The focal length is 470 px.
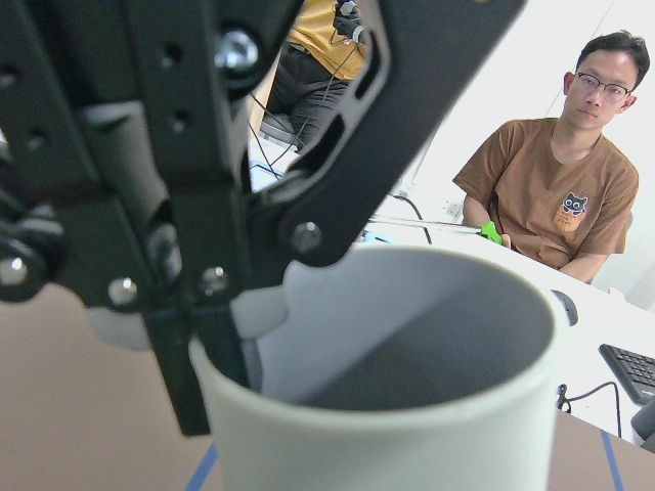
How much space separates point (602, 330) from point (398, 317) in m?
1.07

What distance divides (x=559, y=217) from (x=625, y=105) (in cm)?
35.9

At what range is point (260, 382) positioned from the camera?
115 mm

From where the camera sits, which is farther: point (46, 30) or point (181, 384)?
point (181, 384)

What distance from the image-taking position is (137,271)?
9.4cm

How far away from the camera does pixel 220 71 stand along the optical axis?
0.08 meters

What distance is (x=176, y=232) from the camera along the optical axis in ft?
0.30

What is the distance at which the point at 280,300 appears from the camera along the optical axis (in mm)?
97

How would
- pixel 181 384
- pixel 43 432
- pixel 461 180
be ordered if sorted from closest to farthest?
pixel 181 384 < pixel 43 432 < pixel 461 180

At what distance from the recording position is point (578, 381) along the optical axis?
33.24 inches

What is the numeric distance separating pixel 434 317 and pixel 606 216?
1523mm

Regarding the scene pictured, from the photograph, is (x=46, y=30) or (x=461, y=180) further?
(x=461, y=180)

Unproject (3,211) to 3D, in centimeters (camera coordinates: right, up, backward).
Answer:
(-6.2, 0.6, -8.9)

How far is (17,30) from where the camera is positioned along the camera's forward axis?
71 mm

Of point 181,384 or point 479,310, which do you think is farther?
point 479,310

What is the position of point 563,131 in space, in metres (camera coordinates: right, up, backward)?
(0.713, 0.342, -1.437)

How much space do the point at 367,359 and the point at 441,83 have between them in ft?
0.33

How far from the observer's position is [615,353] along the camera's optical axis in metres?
0.94

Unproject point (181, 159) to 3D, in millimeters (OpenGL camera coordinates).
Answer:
(-25, 15, -81)

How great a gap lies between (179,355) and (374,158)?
63 millimetres

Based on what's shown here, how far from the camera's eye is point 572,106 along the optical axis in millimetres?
1370

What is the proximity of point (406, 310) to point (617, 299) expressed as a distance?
1.28 meters

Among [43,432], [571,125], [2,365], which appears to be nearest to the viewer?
[43,432]
